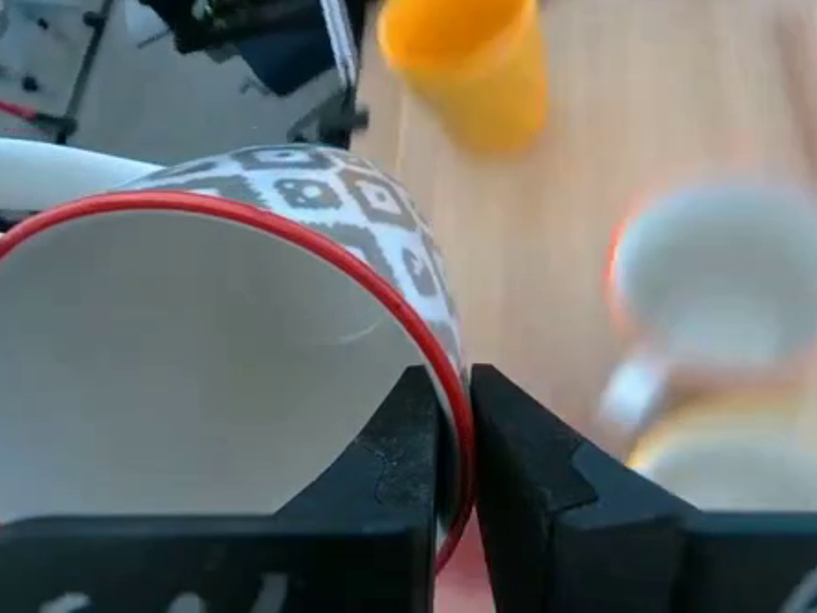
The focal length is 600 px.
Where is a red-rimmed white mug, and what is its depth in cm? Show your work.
Location: (737, 276)
Edges: (681, 187), (753, 384)
Span in the image = sqrt((753 - 681)**2 + (384 - 187)**2) = 210 px
Physical span ~ 8.0 cm
Depth = focal length * physical span / span in the image = 600 * 8.0 / 210 = 22.9 cm
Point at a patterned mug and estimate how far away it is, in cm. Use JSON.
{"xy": [103, 322], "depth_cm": 11.8}
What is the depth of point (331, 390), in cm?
13.7
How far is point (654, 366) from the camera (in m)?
0.22
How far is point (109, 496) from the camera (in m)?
0.13
